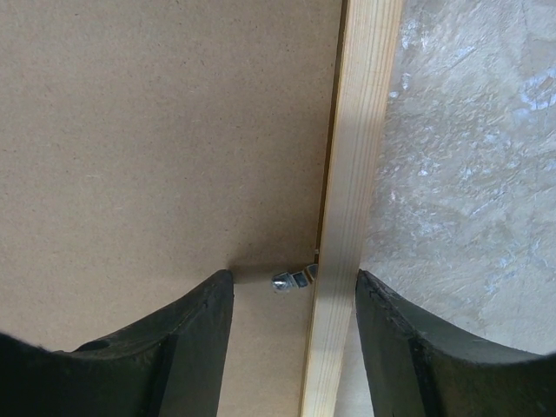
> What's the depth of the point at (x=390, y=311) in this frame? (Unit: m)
approximately 0.095 m
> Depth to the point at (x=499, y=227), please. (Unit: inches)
approximately 5.8 in
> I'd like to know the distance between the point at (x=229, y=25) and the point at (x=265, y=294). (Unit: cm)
approximately 10.4 cm
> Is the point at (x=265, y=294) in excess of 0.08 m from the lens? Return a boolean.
true
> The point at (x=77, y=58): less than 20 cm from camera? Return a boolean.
true
